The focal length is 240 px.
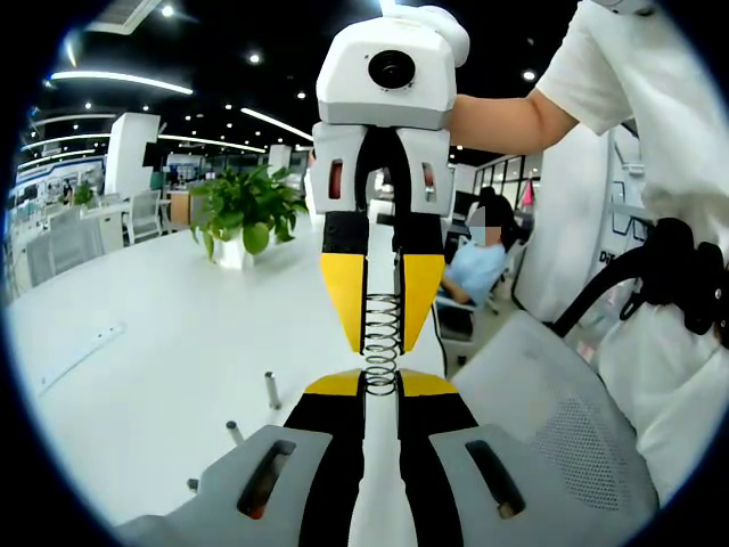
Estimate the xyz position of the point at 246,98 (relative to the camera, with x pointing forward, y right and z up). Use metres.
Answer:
(3.514, -2.620, 3.459)

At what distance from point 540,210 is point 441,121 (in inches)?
118.39

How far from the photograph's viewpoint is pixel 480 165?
556.8cm

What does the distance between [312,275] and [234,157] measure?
6370 millimetres

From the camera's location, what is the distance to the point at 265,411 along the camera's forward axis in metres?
0.24

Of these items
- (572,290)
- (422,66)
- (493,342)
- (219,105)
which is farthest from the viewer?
(219,105)

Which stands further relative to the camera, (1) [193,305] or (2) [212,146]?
(2) [212,146]

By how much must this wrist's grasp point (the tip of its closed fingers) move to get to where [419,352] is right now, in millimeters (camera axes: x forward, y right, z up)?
(294, 77, -94)

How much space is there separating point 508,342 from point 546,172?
9.657 feet

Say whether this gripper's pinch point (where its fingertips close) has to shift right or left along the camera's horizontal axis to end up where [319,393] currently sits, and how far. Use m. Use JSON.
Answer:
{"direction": "left", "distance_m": 0.025}

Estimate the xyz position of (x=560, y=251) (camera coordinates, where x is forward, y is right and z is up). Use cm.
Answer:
(196.5, 194.0, 17.2)

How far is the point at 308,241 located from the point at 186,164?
6254 mm

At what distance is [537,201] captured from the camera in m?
2.40

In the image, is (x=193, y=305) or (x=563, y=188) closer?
(x=193, y=305)

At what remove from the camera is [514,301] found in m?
2.95

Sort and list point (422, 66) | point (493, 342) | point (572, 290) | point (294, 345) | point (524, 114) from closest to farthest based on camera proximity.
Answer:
point (422, 66) < point (524, 114) < point (493, 342) < point (294, 345) < point (572, 290)

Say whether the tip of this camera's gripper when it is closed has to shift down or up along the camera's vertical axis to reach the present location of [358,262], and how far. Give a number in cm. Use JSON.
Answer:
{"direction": "up", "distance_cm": 6.1}

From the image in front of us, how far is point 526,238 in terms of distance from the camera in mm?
2326

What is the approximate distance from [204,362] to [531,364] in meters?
0.45

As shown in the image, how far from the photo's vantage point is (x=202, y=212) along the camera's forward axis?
0.57 m

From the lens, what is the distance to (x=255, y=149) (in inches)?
206.77

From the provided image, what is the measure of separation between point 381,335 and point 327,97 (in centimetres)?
12.3

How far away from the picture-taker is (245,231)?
1.802 ft

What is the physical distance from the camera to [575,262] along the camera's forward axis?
5.652ft

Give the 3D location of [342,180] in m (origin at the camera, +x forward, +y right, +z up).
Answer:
(0.119, -0.017, 0.045)

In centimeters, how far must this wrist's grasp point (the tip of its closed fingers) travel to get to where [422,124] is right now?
14.4

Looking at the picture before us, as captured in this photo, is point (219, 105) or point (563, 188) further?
point (219, 105)
